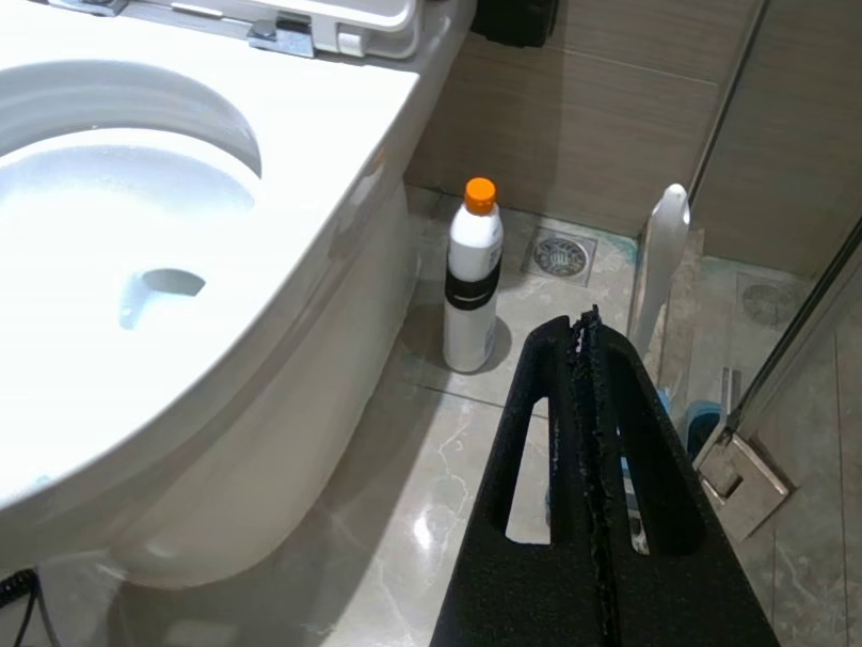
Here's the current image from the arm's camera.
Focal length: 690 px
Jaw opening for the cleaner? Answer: Approximately 0.063 meters.
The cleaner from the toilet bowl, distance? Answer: Approximately 0.420 meters.
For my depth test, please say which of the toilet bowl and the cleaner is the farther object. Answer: The cleaner.
